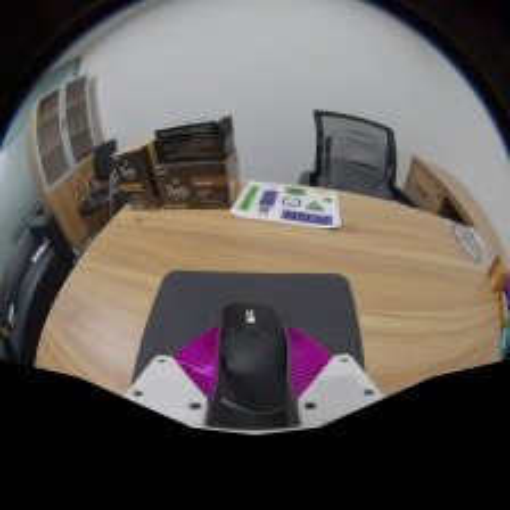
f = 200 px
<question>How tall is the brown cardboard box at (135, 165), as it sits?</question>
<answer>Roughly 149mm.</answer>
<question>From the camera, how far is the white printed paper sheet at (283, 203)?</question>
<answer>Roughly 385mm.</answer>
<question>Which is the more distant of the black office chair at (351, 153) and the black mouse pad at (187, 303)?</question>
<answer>The black office chair.</answer>
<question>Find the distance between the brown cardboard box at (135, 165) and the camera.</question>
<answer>Roughly 306mm.</answer>
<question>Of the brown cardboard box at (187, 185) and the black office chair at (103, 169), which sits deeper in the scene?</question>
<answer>The black office chair.</answer>
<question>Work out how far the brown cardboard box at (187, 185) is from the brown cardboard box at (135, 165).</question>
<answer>Roughly 121mm.</answer>
